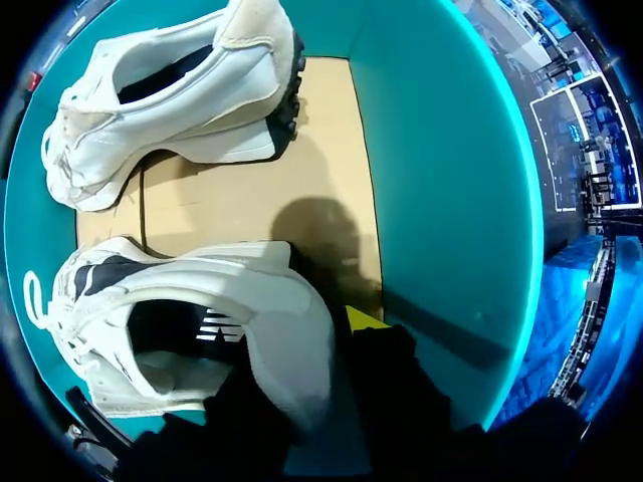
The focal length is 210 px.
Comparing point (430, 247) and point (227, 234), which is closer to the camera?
point (430, 247)

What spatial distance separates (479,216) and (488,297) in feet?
0.107

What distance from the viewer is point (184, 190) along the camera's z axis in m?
0.149

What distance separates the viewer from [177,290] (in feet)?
0.232

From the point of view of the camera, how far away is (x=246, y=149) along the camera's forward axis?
0.139m

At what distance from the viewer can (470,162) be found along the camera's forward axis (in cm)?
6.7

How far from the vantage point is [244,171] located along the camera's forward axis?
0.156 meters

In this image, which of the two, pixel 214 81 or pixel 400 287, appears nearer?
pixel 214 81

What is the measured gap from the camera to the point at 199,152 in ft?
0.419

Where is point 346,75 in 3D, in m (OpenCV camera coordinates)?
(0.020, -0.153, 0.168)

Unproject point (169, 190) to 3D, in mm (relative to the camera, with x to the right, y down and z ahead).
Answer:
(-136, -36, 146)

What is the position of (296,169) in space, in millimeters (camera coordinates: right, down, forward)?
(-23, -49, 163)

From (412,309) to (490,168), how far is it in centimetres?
10.2

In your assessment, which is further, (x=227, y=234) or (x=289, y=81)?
(x=227, y=234)

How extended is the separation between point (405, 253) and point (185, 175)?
0.183 meters

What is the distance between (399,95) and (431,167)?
0.053m

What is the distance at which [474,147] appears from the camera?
0.063 meters

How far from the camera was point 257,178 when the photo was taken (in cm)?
15.8

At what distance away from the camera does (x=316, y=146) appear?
16.5 centimetres

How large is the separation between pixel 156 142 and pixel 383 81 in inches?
6.18

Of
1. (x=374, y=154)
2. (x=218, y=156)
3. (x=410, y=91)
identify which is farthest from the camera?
(x=374, y=154)

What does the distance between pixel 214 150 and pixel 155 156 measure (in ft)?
0.267

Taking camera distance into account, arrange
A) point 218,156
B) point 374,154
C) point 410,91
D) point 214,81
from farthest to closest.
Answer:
point 374,154
point 218,156
point 410,91
point 214,81
